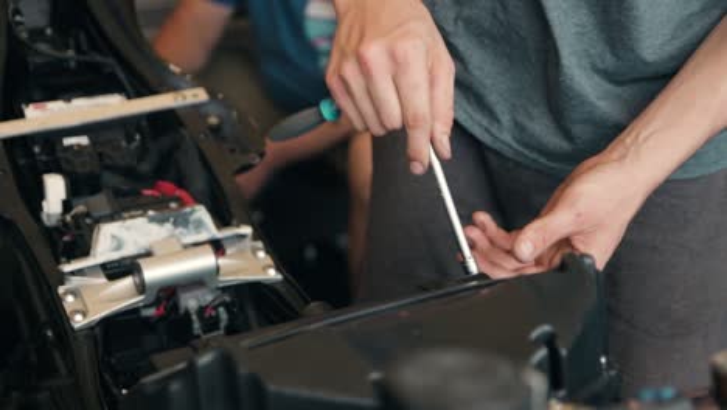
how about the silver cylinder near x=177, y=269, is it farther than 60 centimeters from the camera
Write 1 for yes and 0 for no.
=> 1
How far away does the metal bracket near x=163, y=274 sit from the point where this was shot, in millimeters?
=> About 1340 millimeters.
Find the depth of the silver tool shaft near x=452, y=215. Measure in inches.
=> 53 inches or so.
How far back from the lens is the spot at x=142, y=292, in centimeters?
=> Roughly 134 centimeters from the viewpoint.
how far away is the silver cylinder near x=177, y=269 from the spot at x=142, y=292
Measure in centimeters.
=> They're about 3 centimeters apart.
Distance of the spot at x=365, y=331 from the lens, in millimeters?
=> I'd estimate 1127 millimeters.
